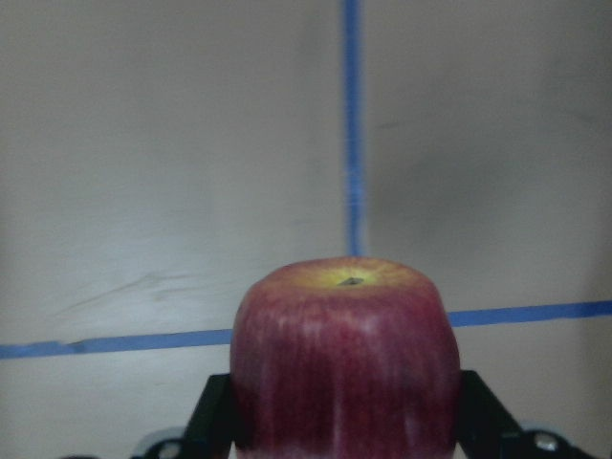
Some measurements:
For this image, determine the depth of point (360, 425).
0.12 m
how far away is point (120, 202) from the camera in this shot
0.27 m
Calculate the distance from point (230, 182) to point (492, 268).
0.17 m
Camera-to-point (230, 182) range?
0.26 m
Point (509, 29) closer than point (445, 423)? Return a boolean.
false
Depth to point (282, 173), please.
0.26 m
Give the depth of point (492, 268) relative to the camera.
0.27 m
